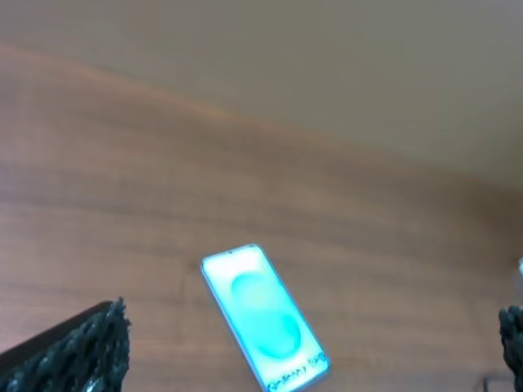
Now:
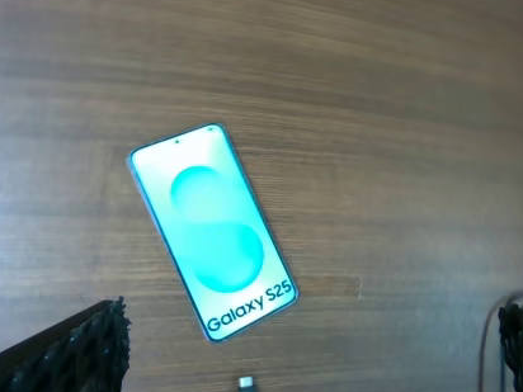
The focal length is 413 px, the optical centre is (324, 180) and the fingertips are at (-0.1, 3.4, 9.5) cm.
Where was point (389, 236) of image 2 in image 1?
[385, 329]
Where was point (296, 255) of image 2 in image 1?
[323, 337]
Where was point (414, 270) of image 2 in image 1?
[409, 355]
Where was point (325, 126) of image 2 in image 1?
[325, 254]
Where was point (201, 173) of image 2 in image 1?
[250, 276]
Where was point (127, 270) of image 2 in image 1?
[201, 347]
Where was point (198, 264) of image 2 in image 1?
[255, 338]
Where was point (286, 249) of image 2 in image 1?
[316, 332]
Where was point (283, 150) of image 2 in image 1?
[301, 266]
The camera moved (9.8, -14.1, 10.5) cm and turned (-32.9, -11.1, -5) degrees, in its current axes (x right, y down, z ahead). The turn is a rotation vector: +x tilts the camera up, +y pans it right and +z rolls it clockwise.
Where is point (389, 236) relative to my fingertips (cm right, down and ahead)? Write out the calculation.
Same point in image 1: (385, 329)
Lens distortion: small
Without the rotation = (385, 329) rotated by (32.9, 11.1, 5) degrees = (465, 93)
Disparity in y = 93 - 236 = -143 px
Pixels from centre = 93 - 180 = -87 px
Depth = (focal length * move down - pixels from centre * move ahead) / disparity = (413 * (-14.1) - (-87) * 10.5) / (-143) = (-5823.3 - (-913.5)) / (-143) = -4909.8 / (-143) = 34.3 cm
Right of the camera = (x - centre x) * depth / focal length = (389 - 324) * 34.3 / 413 = 5.4 cm
Down from the camera = (y - centre y) * depth / focal length = (236 - 180) * 34.3 / 413 = 4.7 cm
From the fingertips = (right, down, depth) - fingertips = (5.4, 4.7, 34.3) - (-0.1, 3.4, 9.5) = (5.5, 1.3, 24.8) cm
Between the fingers? no
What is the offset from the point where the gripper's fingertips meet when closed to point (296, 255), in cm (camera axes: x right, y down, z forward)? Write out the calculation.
Same point in image 1: (323, 337)
Lens distortion: small
Without the rotation = (323, 337) rotated by (32.9, 11.1, 5) degrees = (401, 95)
Disparity in y = 95 - 255 = -160 px
Pixels from centre = 95 - 180 = -85 px
Depth = (focal length * move down - pixels from centre * move ahead) / disparity = (413 * (-14.1) - (-85) * 10.5) / (-160) = (-5823.3 - (-892.5)) / (-160) = -4930.8 / (-160) = 30.8 cm
Right of the camera = (x - centre x) * depth / focal length = (296 - 324) * 30.8 / 413 = -2.1 cm
Down from the camera = (y - centre y) * depth / focal length = (255 - 180) * 30.8 / 413 = 5.6 cm
From the fingertips = (right, down, depth) - fingertips = (-2.1, 5.6, 30.8) - (-0.1, 3.4, 9.5) = (-2.0, 2.2, 21.3) cm
Between the fingers? no
